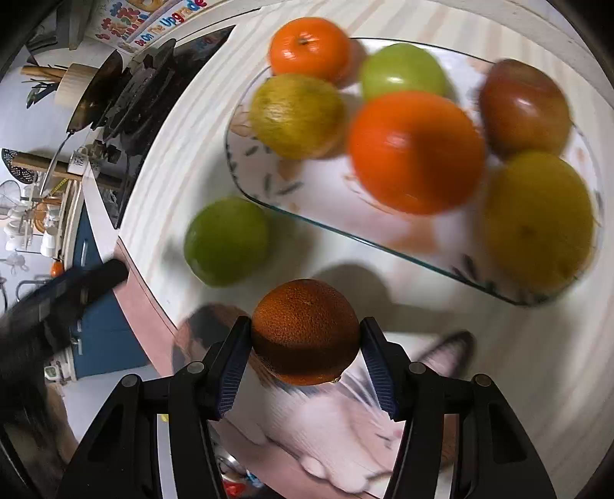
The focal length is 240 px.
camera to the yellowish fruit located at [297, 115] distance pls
102 mm
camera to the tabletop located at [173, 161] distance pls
237 mm
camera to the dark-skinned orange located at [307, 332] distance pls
93 mm
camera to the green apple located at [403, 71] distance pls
82 mm
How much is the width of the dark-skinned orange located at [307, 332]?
49 mm
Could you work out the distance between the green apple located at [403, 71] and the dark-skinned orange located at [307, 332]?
133 mm
